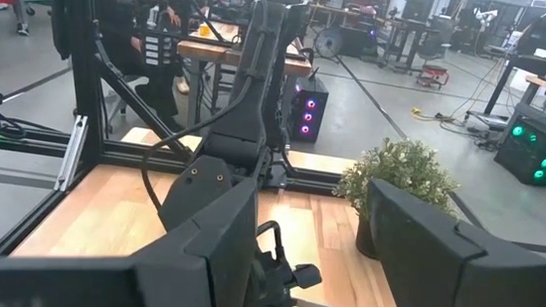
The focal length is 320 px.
| depth of the point at (x=487, y=203) (m) | 2.6 |
| depth of the point at (x=34, y=66) (m) | 3.1 |
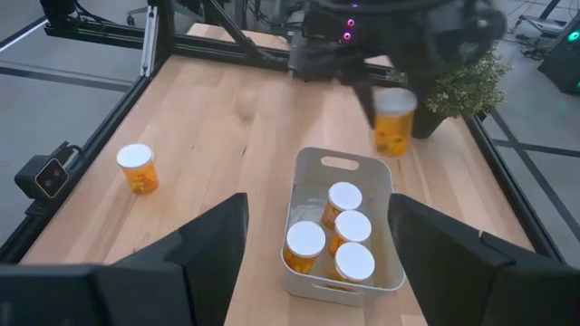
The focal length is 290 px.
| depth of the point at (x=510, y=101) (m) | 2.5 |
| depth of the point at (x=24, y=98) (m) | 1.7 |
